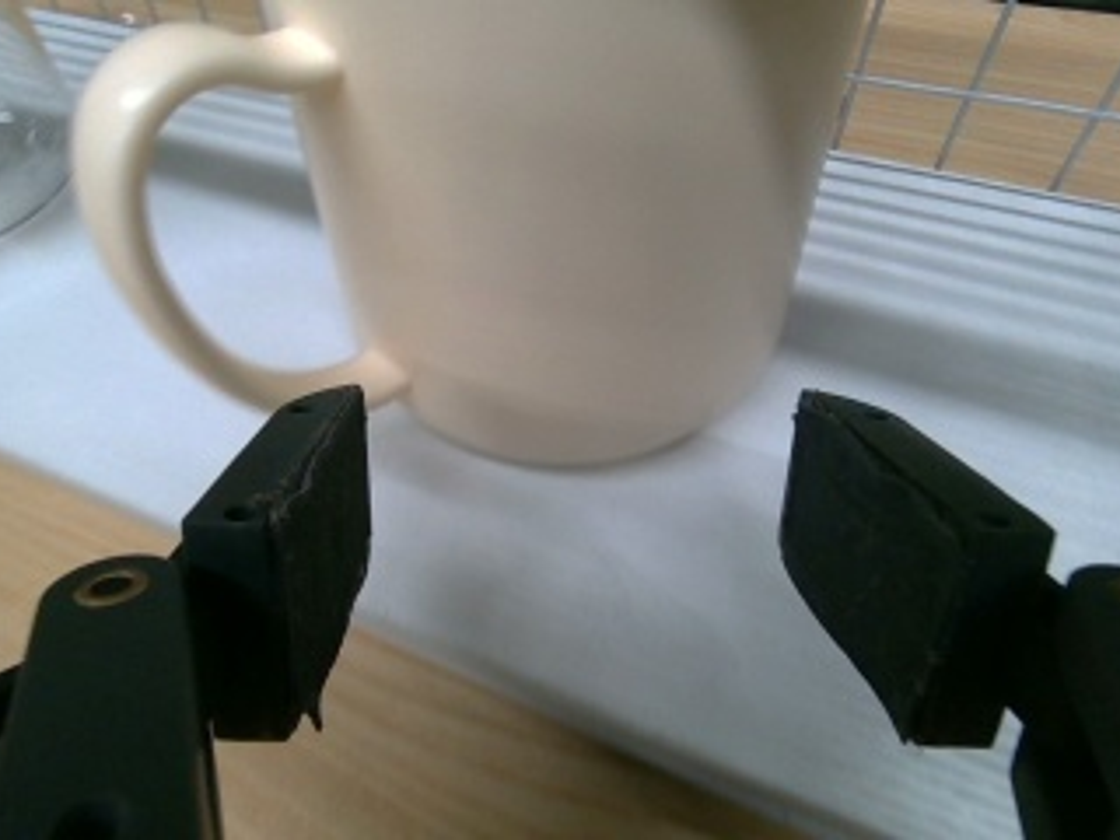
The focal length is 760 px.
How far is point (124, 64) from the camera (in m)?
0.074
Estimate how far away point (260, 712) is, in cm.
7.3
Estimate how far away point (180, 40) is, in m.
0.075
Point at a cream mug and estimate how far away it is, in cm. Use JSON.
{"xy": [565, 148], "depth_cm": 8.7}
